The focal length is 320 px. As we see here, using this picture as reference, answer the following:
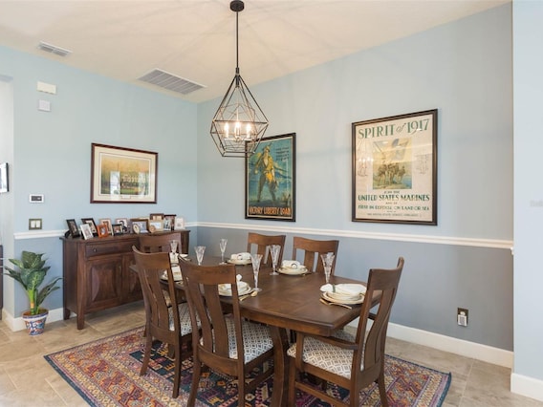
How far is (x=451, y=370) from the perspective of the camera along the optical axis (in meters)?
2.52

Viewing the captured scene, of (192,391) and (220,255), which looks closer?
(192,391)

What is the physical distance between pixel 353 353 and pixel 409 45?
2.77 meters

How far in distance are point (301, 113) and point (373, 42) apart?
102 cm

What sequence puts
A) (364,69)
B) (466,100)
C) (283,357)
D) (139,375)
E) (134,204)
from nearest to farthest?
1. (283,357)
2. (139,375)
3. (466,100)
4. (364,69)
5. (134,204)

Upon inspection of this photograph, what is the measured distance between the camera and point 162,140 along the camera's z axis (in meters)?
4.45

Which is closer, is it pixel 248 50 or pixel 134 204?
pixel 248 50

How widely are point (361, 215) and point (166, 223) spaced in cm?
255

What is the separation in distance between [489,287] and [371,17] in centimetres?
243

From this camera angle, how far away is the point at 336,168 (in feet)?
11.4

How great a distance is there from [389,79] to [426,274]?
188cm

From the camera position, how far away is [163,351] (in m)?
2.73

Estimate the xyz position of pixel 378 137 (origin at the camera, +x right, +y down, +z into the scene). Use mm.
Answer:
(1045, -654, 3177)

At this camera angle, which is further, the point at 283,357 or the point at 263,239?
the point at 263,239

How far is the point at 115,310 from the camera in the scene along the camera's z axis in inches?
148

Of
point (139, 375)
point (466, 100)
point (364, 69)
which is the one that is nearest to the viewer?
point (139, 375)

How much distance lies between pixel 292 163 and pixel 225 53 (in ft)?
4.63

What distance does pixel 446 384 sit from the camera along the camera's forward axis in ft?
7.60

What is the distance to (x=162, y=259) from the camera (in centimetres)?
198

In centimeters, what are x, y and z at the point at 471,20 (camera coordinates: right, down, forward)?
(167, -153, 272)

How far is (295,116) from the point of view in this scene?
3.81m

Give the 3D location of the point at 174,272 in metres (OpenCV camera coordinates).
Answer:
(-0.74, 0.53, 2.40)

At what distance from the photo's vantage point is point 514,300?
2.27 meters
